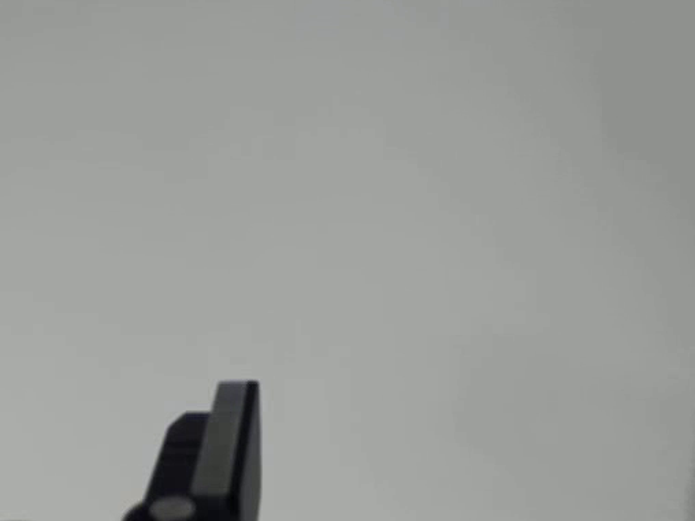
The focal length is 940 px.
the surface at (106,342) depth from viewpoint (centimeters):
35.2
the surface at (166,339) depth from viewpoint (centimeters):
32.5
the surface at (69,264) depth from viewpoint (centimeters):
38.5
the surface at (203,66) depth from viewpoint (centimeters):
35.4
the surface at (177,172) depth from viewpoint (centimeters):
34.7
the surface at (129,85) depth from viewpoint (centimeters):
38.8
